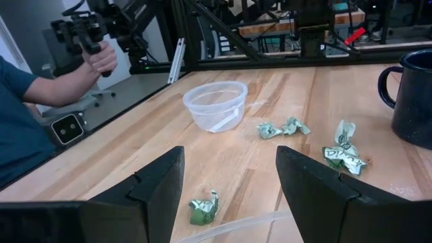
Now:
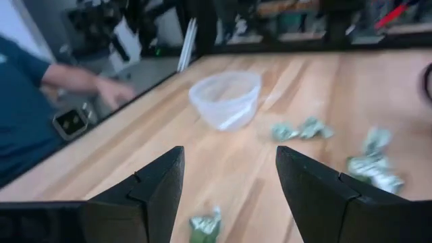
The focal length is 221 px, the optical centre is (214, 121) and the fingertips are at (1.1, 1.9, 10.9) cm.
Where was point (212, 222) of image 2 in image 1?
[210, 203]
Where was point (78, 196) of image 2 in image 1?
[77, 196]
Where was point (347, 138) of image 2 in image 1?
[322, 134]
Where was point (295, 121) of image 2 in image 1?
[278, 122]
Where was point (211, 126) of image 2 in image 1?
[204, 129]
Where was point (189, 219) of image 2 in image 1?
[189, 201]
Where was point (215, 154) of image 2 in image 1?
[209, 152]
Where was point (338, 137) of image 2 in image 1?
[315, 133]
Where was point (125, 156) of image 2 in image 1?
[123, 158]
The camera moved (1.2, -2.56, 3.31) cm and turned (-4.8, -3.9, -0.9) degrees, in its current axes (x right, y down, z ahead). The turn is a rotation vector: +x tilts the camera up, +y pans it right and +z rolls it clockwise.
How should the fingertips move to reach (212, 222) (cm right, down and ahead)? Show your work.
Same point in image 1: (210, 203)
Lens distortion: small
With the camera's turn undone = (210, 203) rotated by (4.8, 3.9, 0.9) degrees = (224, 183)
Disparity in y = 183 - 222 = -39 px
Pixels from centre = 183 - 121 = 62 px
Depth = (focal length · move down - pixels from centre · move ahead) / disparity = (221 · (-2.56) - 62 · 3.31) / (-39) = (-565.76 - 205.22) / (-39) = -770.98 / (-39) = 19.8 cm
Right of the camera = (x - centre x) · depth / focal length = (212 - 214) · 19.8 / 221 = -0.2 cm
Down from the camera = (y - centre y) · depth / focal length = (222 - 121) · 19.8 / 221 = 9.0 cm
From the fingertips = (right, down, depth) - fingertips = (-0.2, 9.0, 19.8) - (1.1, 1.9, 10.9) = (-1.3, 7.1, 8.9) cm
Between the fingers? no
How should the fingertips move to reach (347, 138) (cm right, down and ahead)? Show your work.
Same point in image 1: (322, 134)
Lens distortion: small
With the camera's turn undone = (322, 134) rotated by (4.8, 3.9, 0.9) degrees = (341, 117)
Disparity in y = 117 - 138 = -21 px
Pixels from centre = 117 - 121 = -4 px
Depth = (focal length · move down - pixels from centre · move ahead) / disparity = (221 · (-2.56) - (-4) · 3.31) / (-21) = (-565.76 - (-13.24)) / (-21) = -552.52 / (-21) = 26.3 cm
Right of the camera ≈ 16.0 cm
Down from the camera ≈ 2.1 cm
From the fingertips = (right, down, depth) - fingertips = (16.0, 2.1, 26.3) - (1.1, 1.9, 10.9) = (14.9, 0.2, 15.4) cm
Between the fingers? no
